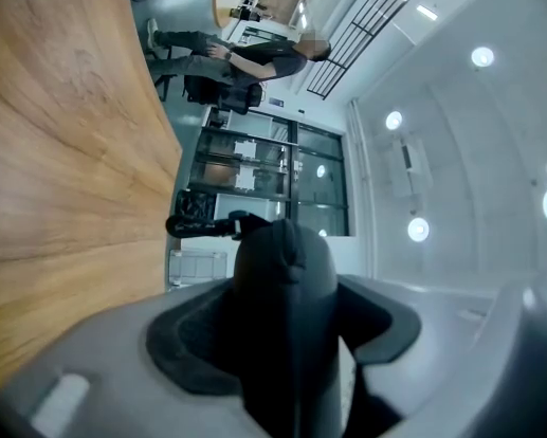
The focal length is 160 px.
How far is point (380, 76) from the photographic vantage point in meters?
2.738

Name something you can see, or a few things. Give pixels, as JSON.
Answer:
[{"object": "case", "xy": [289, 259]}]

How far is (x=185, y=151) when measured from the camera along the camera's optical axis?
280.9cm

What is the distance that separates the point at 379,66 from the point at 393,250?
4756 mm

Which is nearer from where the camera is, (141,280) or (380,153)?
(141,280)

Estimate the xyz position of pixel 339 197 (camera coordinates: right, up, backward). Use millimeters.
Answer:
(1906, 607, -4378)

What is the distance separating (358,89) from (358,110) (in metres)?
0.666

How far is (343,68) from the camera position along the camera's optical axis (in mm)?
2829

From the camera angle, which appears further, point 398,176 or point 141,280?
point 398,176

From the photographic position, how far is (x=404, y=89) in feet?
7.967

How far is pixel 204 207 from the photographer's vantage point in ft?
10.407

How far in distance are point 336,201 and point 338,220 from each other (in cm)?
55.2

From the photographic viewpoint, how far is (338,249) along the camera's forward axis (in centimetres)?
379.2

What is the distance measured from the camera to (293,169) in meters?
3.968

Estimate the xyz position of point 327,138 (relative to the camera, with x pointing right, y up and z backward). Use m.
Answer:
(1.684, 2.505, -4.404)

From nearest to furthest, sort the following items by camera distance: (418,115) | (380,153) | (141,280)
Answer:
1. (141,280)
2. (418,115)
3. (380,153)

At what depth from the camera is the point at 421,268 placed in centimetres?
262.6

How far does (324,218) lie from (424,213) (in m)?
2.439
